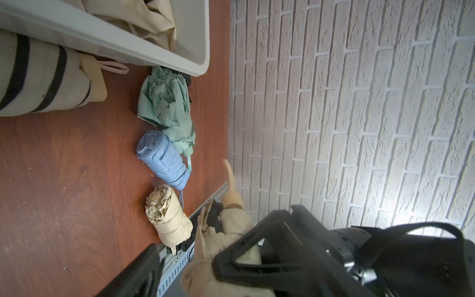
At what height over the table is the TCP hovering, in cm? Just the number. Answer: 24.7
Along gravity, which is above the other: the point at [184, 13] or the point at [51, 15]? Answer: point at [51, 15]
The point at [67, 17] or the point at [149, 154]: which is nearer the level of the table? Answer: point at [149, 154]
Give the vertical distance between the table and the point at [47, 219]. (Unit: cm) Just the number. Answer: 0.0
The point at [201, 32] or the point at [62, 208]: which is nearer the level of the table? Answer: point at [62, 208]
